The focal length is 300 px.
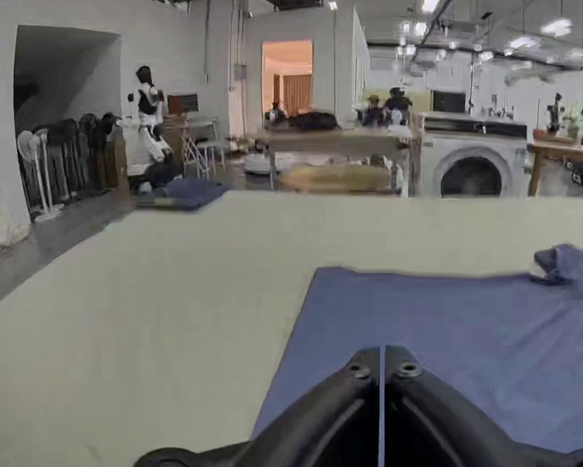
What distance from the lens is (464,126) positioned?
1.247m

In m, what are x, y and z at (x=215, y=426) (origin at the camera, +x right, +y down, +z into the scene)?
(-0.094, 0.204, 0.285)

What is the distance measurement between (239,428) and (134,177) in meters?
3.828

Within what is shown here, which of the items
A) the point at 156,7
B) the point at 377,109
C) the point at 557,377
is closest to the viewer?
the point at 557,377

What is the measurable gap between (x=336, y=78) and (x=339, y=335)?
20.725 ft

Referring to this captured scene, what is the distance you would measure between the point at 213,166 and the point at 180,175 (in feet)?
3.255

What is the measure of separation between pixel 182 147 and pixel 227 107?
1800 millimetres

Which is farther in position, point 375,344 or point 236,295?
point 236,295

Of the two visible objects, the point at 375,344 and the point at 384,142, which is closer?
the point at 375,344

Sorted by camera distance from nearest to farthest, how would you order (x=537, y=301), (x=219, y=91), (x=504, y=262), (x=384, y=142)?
(x=537, y=301) < (x=504, y=262) < (x=384, y=142) < (x=219, y=91)

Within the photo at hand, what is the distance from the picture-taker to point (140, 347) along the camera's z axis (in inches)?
15.80

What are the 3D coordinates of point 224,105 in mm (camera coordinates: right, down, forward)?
(-1454, -2509, 5762)

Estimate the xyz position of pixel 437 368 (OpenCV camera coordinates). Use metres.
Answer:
(0.163, 0.165, 0.307)

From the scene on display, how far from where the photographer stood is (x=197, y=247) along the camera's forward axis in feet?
2.285

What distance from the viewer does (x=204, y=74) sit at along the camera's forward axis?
221.03 inches

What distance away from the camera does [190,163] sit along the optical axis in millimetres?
4576

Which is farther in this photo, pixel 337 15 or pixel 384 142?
pixel 337 15

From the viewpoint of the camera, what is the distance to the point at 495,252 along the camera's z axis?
0.546 meters

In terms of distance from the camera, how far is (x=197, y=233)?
30.39 inches

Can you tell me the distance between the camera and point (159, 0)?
452.5 cm

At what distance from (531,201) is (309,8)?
6403mm

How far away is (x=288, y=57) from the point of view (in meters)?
6.162

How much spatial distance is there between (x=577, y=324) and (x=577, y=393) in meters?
0.137
